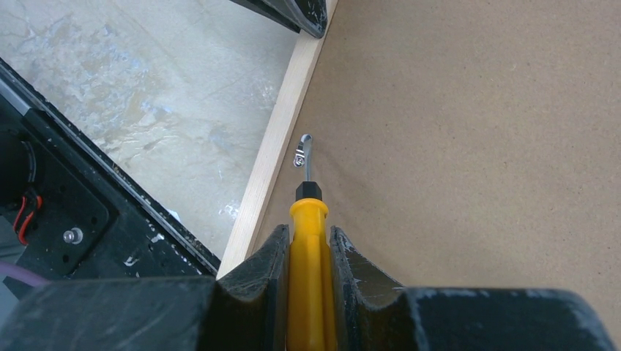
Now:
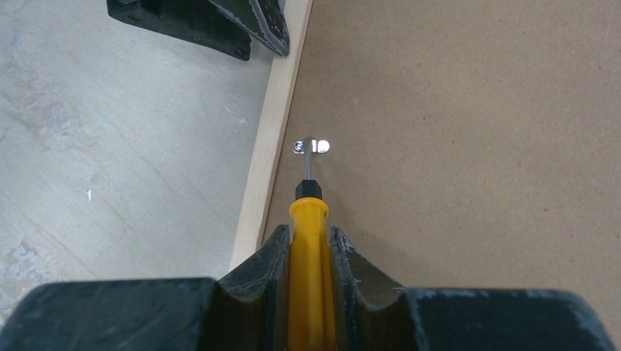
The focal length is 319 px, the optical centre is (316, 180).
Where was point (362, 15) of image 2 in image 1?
out of view
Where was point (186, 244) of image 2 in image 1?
[258, 26]
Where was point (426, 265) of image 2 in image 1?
[494, 36]
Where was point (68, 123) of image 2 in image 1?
out of view
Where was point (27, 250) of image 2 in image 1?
[109, 32]
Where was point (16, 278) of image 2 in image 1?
[97, 56]
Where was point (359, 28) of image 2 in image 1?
out of view
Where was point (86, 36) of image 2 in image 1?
out of view
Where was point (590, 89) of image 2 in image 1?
out of view
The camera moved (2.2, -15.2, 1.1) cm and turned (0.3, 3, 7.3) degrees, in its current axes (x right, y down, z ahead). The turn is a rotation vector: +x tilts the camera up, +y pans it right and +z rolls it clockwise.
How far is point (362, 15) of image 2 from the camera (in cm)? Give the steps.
Same point in image 1: out of view, so can't triangulate
Depth by eye ≈ 20.0 cm
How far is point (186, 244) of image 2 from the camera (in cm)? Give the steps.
Same point in image 1: (258, 26)
Lens distortion: small
With the camera's turn undone = (258, 26) rotated by (-0.3, -3, -7.3) degrees = (221, 36)
Parallax in y = 36 − 244 = -208 px
Pixels from centre = 36 − 180 = -144 px
Depth = (focal length × move down − pixels from centre × move ahead) / parallax = (319 × (-15.2) − (-144) × 1.1) / (-208) = (-4848.8 − (-158.4)) / (-208) = -4690.4 / (-208) = 22.5 cm
